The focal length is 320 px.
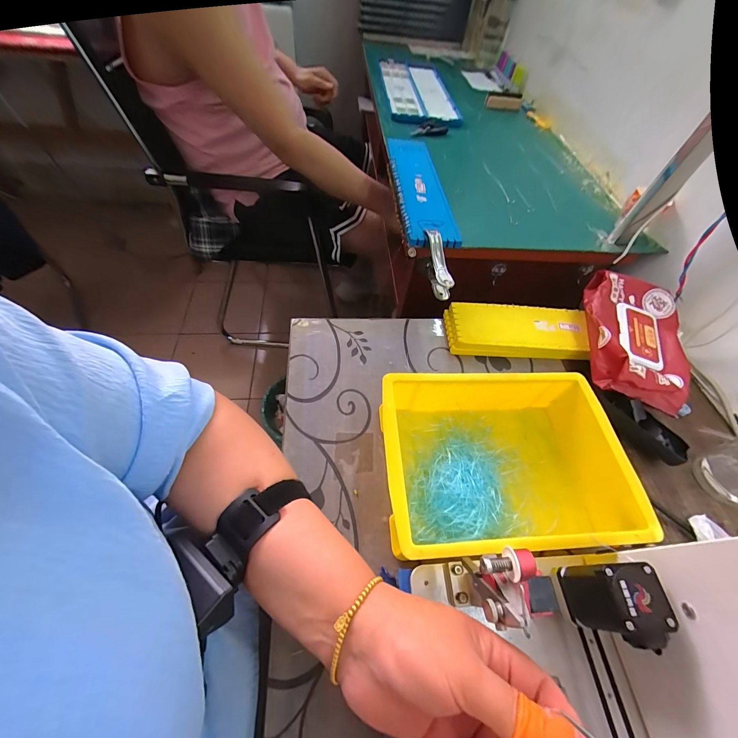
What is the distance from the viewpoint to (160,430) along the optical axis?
0.240m

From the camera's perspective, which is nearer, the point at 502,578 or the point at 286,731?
the point at 502,578

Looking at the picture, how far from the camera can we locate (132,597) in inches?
6.80

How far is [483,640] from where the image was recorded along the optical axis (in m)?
0.203

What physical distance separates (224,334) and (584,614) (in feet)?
4.512

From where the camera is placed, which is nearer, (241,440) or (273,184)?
(241,440)

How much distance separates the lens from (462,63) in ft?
3.895

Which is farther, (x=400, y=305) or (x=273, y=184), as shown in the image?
(x=273, y=184)

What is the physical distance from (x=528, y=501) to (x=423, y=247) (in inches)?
14.66

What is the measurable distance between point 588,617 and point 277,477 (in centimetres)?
27.1

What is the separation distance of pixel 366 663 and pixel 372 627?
1.8 cm

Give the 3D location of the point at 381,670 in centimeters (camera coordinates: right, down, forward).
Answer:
(0.7, 17.1, 18.4)

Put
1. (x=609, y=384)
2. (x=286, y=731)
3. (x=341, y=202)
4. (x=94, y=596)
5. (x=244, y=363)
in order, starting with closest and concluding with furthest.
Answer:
1. (x=94, y=596)
2. (x=286, y=731)
3. (x=609, y=384)
4. (x=341, y=202)
5. (x=244, y=363)

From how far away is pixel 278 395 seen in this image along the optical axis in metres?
0.931

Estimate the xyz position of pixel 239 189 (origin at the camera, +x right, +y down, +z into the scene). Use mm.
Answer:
(-348, -484, 872)

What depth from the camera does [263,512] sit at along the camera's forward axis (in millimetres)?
247

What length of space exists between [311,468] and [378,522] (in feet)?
0.305

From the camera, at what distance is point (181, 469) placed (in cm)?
27.2

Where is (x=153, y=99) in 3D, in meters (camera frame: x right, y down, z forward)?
(-0.611, -0.761, 0.917)

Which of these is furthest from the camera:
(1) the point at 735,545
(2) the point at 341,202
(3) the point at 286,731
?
(2) the point at 341,202

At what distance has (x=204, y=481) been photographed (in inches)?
10.53

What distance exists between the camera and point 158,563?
0.188 m

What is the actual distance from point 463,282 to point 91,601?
1.883 ft
